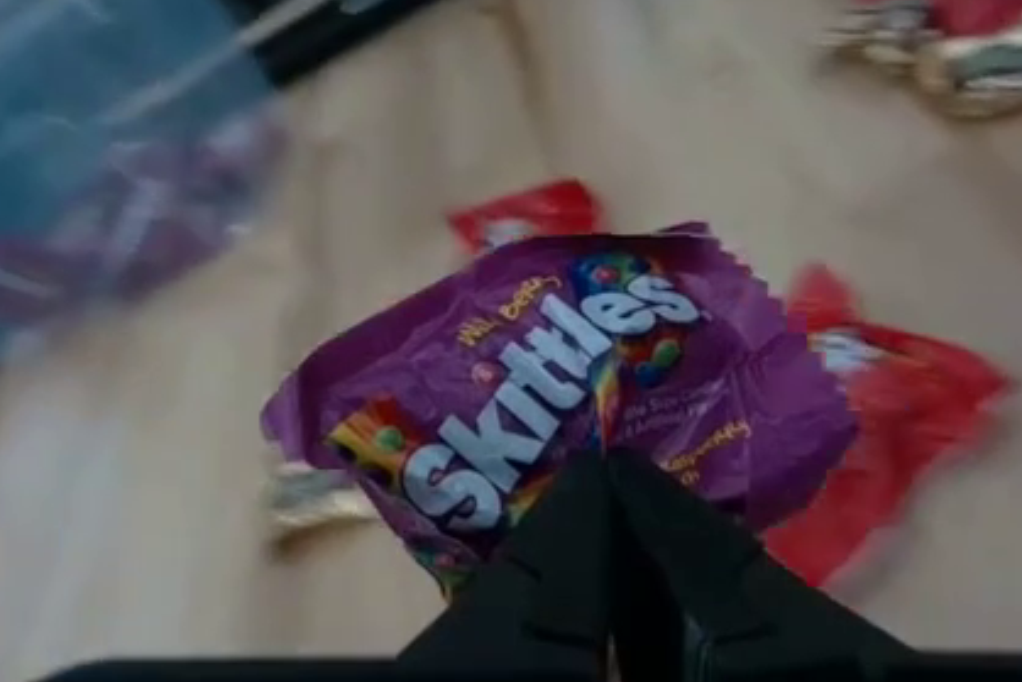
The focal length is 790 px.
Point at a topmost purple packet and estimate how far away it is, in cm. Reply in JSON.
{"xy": [597, 341], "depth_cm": 11.3}
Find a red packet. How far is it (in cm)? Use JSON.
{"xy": [553, 209], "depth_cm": 30.6}
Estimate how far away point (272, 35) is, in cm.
60.7
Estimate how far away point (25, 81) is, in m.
0.37
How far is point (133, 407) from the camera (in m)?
0.39
